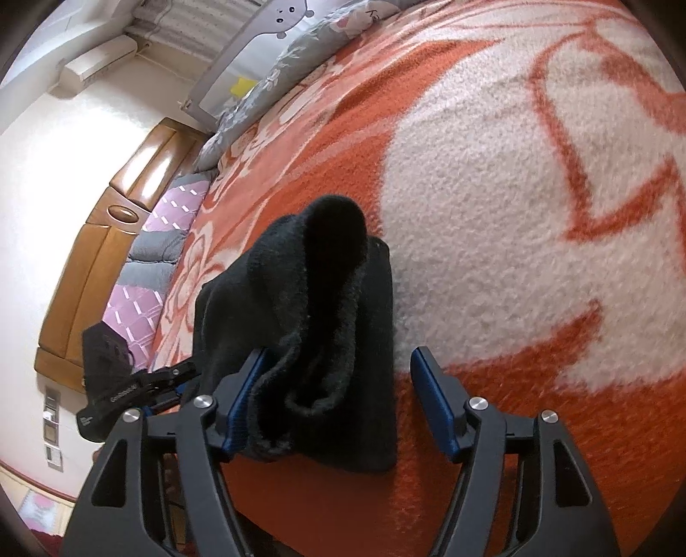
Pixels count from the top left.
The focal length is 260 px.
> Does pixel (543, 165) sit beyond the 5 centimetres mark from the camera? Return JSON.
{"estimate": true}
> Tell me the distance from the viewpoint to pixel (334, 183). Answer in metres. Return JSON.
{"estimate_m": 0.266}
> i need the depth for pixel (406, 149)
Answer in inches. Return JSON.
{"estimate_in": 7.9}
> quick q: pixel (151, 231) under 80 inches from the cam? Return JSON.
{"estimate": true}
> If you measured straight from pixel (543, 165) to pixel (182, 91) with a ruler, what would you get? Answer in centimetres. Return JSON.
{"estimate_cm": 253.1}
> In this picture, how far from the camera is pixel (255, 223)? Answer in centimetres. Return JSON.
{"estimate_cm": 40.6}
